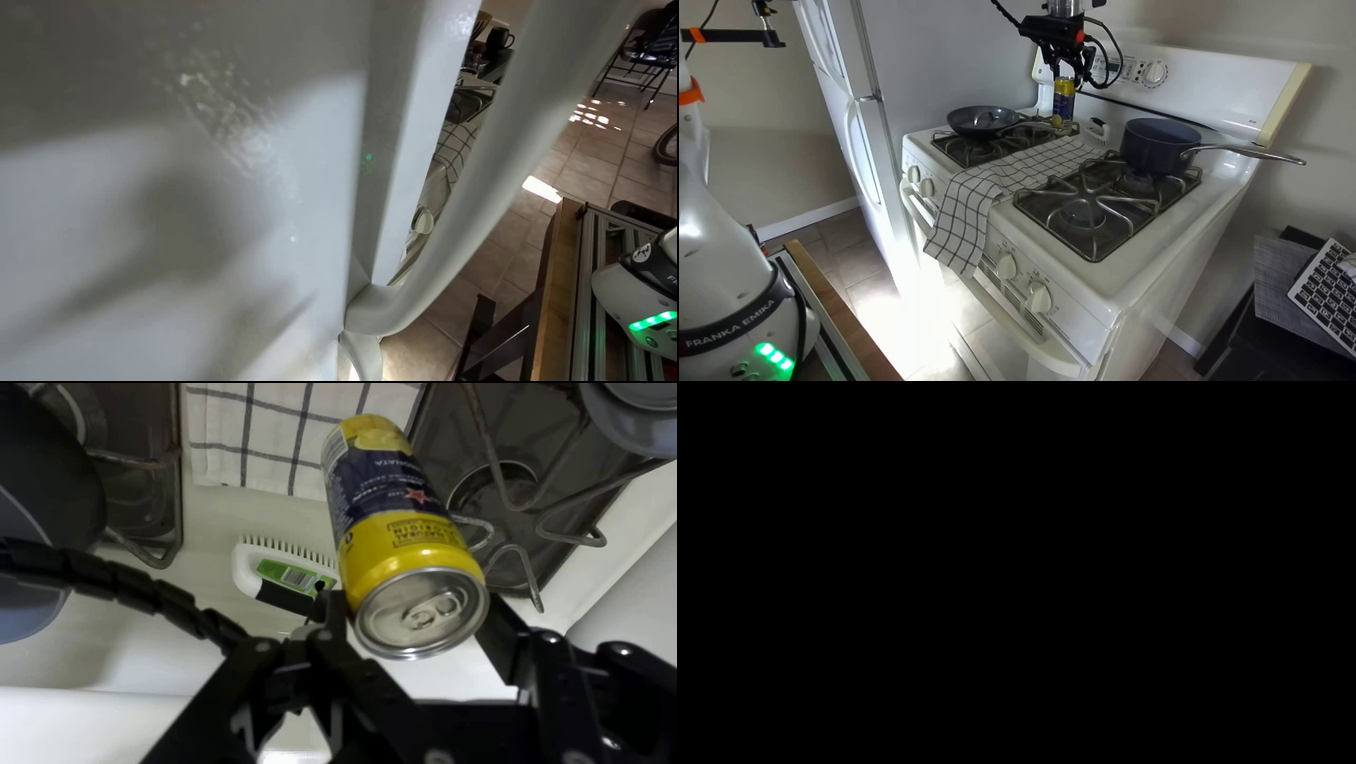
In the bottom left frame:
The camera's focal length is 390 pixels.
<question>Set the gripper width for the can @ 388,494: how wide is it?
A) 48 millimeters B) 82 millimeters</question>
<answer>A)</answer>
